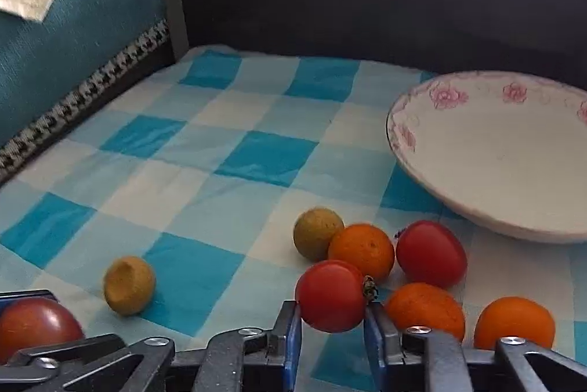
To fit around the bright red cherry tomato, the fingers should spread 2 centimeters.
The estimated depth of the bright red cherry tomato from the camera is 13 centimeters.
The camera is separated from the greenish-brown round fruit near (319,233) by 21 centimeters.
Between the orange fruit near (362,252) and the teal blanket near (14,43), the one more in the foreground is the orange fruit.
